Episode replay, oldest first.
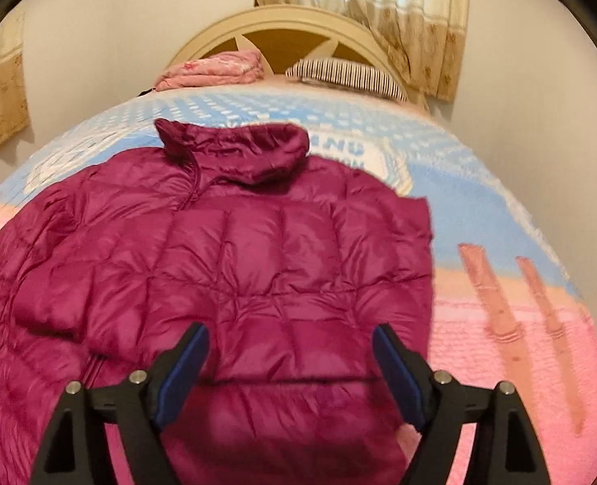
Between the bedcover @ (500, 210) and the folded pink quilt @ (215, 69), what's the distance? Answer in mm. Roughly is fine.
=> 1309
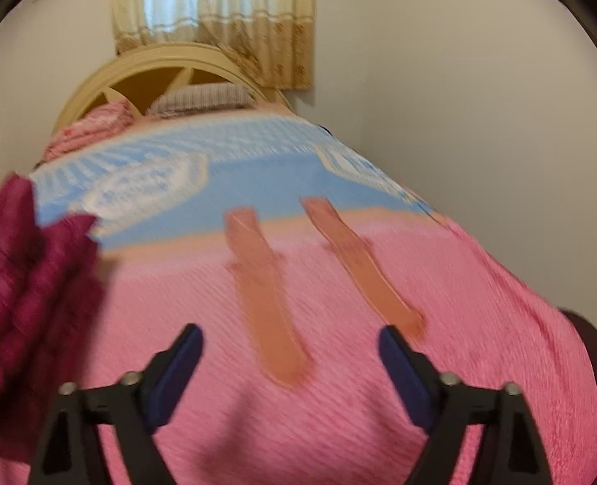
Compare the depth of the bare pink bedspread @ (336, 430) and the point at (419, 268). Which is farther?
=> point at (419, 268)
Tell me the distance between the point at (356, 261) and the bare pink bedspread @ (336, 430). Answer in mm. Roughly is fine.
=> 194
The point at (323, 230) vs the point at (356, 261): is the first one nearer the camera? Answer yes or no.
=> No
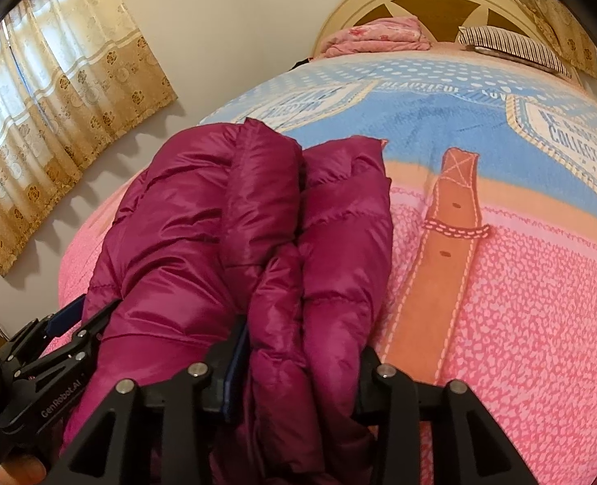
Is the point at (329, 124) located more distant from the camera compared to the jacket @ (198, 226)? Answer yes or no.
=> Yes
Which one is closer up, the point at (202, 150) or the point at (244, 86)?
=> point at (202, 150)
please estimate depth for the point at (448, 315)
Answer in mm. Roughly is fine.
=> 121
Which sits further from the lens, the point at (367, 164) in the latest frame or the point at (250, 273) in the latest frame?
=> point at (367, 164) in the latest frame
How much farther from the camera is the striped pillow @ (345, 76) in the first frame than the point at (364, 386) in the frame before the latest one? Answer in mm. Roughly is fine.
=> 904
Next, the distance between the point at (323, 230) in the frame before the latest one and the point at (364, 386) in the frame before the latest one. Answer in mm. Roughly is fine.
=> 217
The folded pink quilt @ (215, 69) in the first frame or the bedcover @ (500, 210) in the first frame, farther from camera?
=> folded pink quilt
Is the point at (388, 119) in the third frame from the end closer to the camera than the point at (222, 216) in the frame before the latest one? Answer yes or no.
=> No
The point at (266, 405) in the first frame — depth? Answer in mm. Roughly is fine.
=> 107
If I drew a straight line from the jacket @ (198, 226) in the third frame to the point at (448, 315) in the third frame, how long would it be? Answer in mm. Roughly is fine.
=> 149
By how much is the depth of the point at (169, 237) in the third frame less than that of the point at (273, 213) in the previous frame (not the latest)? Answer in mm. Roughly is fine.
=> 251
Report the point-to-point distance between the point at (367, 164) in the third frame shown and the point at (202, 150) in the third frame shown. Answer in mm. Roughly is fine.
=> 107
